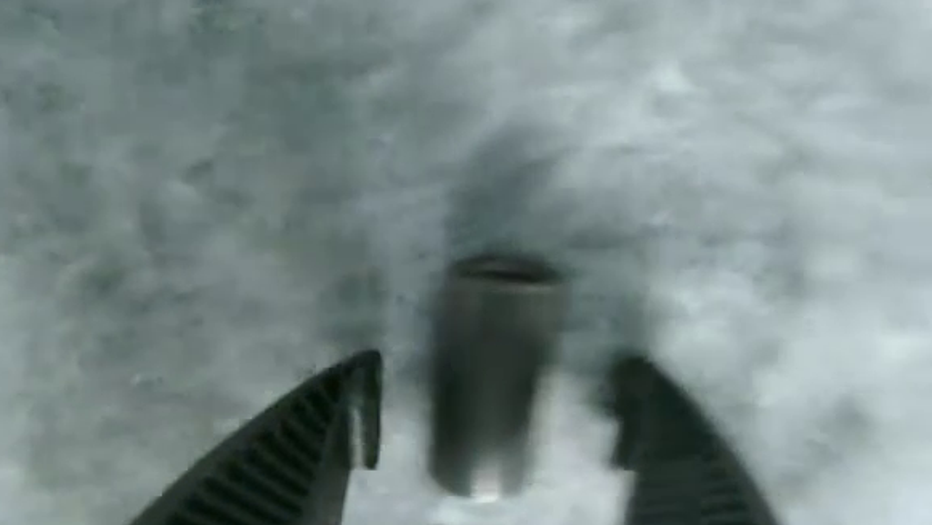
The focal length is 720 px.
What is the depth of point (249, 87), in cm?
10.9
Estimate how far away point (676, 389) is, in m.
0.111
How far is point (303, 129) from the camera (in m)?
0.111
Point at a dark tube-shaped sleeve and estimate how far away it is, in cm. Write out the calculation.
Position in the image: (491, 368)
Edge pixels: (469, 497), (509, 256)
Apparent size = √((509 - 469)² + (497 - 256)²) = 244 px
True size ≈ 4.0 cm
Distance from the camera = focal length · true size / apparent size = 720 · 4.0 / 244 = 11.8 cm
